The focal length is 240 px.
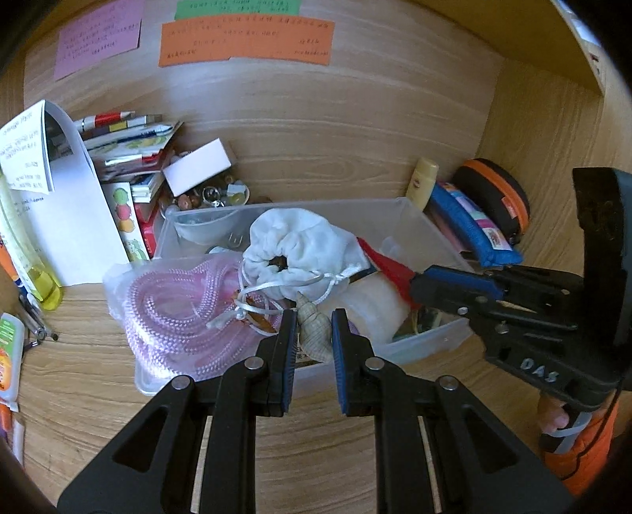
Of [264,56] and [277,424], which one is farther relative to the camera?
[264,56]

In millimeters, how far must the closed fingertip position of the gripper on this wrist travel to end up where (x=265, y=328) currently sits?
35

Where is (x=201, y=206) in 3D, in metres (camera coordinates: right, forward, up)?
(-0.120, 0.231, 0.052)

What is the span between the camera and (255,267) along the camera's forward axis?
0.474ft

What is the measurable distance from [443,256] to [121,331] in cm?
32.7

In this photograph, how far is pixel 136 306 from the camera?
0.10 m

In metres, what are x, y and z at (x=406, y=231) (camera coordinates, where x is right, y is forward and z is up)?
(0.106, 0.272, 0.029)

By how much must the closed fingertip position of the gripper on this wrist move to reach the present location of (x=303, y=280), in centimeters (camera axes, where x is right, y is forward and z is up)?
(-0.7, 0.7, 2.1)

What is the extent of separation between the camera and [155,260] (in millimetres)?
154

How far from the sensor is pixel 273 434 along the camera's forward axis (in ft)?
0.46

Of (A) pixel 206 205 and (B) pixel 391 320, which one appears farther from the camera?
(A) pixel 206 205

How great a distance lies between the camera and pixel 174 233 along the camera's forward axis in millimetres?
202

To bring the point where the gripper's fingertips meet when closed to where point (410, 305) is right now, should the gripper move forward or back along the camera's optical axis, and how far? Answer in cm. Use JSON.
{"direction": "forward", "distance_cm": 4.9}

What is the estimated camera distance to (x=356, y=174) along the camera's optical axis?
1.176 feet

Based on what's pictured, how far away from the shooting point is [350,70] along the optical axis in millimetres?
245

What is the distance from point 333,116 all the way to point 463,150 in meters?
0.27

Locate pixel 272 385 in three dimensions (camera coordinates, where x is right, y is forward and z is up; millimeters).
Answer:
(-15, 72, -43)

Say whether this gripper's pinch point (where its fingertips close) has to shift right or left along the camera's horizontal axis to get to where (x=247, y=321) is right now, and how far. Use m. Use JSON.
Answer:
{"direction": "left", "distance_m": 0.040}

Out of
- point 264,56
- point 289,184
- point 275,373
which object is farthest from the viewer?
point 289,184

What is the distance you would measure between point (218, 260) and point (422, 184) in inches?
12.57

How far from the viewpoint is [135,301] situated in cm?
9.7

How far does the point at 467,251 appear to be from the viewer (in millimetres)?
306

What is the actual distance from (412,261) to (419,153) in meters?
0.21

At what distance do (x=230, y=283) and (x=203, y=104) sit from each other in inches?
9.22

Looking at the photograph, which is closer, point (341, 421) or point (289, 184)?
point (341, 421)

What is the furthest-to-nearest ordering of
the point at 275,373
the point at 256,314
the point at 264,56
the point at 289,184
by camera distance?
the point at 289,184 → the point at 264,56 → the point at 256,314 → the point at 275,373

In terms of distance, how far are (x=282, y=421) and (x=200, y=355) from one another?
0.10 metres
